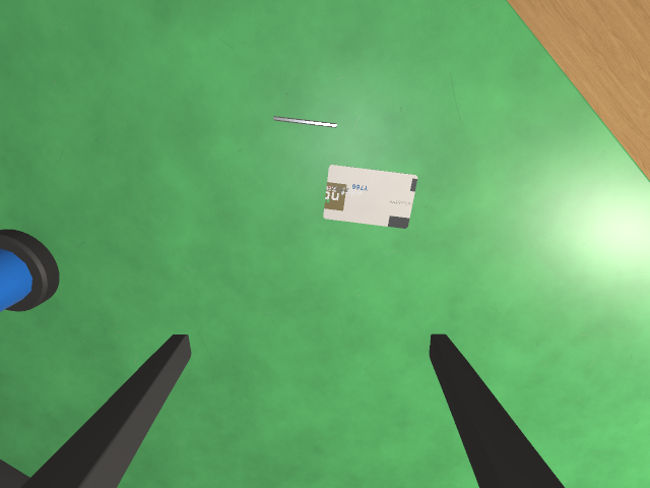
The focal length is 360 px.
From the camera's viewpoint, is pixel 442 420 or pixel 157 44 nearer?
pixel 157 44

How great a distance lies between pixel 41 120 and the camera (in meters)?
0.343

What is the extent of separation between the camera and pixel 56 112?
1.114ft

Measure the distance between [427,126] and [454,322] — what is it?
0.210m

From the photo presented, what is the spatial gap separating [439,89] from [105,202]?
0.345 meters

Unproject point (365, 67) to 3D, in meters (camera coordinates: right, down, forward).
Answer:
(0.035, -0.156, 0.314)

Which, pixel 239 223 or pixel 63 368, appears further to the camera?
pixel 63 368

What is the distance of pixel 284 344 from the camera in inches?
16.14

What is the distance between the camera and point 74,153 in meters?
0.351

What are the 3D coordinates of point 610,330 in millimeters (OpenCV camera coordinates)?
(309, 94, 384)

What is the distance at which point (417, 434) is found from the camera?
1.452ft

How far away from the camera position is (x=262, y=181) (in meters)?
0.351

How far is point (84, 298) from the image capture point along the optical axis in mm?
403

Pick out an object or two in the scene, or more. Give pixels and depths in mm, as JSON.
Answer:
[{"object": "card", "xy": [369, 196], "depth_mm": 350}]

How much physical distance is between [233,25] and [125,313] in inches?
12.70

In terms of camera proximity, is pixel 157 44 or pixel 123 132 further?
pixel 123 132

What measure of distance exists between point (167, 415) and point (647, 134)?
4.347 ft

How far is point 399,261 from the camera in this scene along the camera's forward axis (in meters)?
0.371
